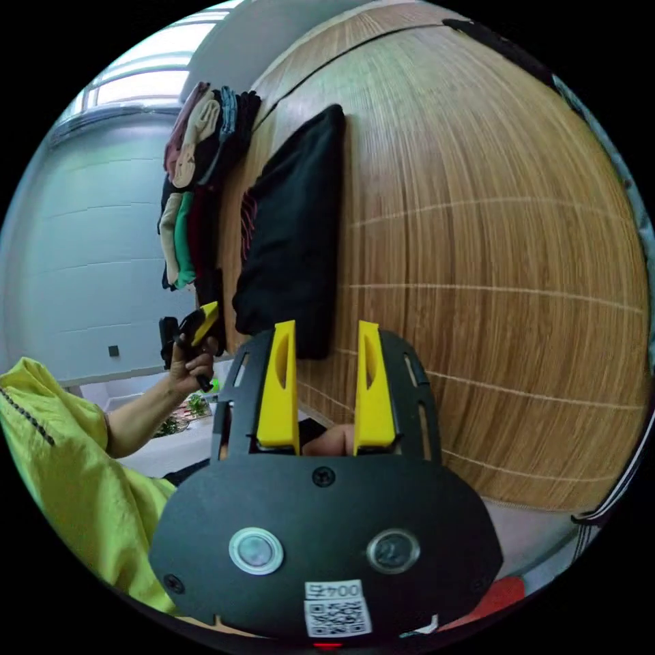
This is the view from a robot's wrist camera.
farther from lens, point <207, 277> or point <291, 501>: point <207, 277>
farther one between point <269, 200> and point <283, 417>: point <269, 200>
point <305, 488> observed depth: 4.2 centimeters
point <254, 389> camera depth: 7.4 centimeters
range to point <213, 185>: 51.5 centimeters
